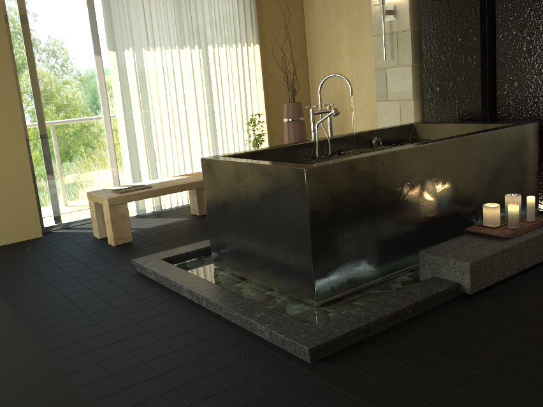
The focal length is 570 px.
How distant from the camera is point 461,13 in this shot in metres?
4.61

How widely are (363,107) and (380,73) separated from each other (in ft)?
2.47

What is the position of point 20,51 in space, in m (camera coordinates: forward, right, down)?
(5.04, -2.24, -1.36)

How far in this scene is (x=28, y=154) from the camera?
5173mm

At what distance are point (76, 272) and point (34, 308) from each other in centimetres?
65

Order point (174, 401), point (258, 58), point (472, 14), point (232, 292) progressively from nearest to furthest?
1. point (174, 401)
2. point (232, 292)
3. point (472, 14)
4. point (258, 58)

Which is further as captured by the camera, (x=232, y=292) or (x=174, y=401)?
(x=232, y=292)

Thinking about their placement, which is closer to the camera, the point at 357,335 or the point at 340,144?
the point at 357,335

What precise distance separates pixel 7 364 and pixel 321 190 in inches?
67.4

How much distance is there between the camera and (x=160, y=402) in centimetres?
221

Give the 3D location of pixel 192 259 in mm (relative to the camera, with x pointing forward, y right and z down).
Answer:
(3997, -556, 396)

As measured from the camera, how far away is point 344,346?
2507 millimetres

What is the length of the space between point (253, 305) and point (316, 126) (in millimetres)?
1647

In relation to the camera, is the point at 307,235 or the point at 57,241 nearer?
the point at 307,235

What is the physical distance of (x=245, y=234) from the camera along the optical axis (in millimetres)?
3366

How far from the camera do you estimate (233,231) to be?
11.4 feet

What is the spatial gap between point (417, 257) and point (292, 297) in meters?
0.82

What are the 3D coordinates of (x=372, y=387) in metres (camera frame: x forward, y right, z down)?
(2.17, 0.39, 0.71)

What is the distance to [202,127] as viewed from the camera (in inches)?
234

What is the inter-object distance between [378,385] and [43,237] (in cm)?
386

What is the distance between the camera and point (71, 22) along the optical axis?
5.26m

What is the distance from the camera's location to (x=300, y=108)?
5.76 m

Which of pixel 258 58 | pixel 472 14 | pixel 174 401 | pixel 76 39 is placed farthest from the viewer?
pixel 258 58
